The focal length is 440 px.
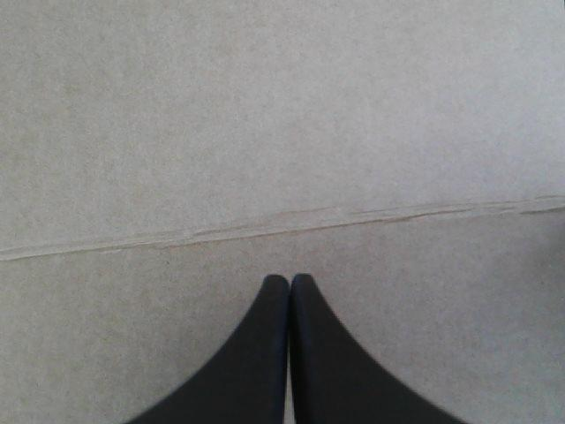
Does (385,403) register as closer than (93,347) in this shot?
Yes

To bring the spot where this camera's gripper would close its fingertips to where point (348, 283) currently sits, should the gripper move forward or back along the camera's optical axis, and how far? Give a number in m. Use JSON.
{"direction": "forward", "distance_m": 0.048}

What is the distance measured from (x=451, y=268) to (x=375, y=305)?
3.1 cm

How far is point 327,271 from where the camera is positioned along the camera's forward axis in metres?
0.173

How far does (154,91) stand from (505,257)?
0.519 feet

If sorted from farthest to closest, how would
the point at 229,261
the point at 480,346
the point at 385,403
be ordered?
the point at 229,261
the point at 480,346
the point at 385,403

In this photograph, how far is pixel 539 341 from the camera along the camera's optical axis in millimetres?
153

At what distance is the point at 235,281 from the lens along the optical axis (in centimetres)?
18.2

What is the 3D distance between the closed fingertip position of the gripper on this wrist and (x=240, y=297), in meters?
0.062

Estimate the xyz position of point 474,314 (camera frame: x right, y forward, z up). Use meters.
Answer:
(0.069, 0.158, -0.044)

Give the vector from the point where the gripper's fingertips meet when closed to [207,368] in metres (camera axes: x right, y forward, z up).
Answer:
(-0.014, -0.047, 0.002)

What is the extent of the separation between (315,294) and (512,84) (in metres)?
0.113

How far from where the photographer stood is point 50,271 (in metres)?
0.205

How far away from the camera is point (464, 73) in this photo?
164 millimetres

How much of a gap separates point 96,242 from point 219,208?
0.061 metres

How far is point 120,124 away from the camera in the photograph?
0.656 feet

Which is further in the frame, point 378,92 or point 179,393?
point 378,92

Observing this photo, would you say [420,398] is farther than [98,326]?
No

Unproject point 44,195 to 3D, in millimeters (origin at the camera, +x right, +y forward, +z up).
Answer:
(-112, 208, -2)

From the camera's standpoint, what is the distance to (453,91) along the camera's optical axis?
0.541 ft

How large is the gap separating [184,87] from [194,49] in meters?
0.017

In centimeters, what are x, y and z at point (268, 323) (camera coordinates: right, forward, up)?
(-0.3, 9.1, -2.8)

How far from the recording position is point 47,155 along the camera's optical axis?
20.9 centimetres

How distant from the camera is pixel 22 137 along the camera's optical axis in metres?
0.213

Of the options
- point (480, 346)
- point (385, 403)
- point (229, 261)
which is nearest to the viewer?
point (385, 403)

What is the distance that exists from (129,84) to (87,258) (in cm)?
8.2

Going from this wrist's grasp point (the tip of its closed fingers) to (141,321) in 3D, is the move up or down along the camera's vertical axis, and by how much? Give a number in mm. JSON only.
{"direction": "down", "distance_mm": 24}
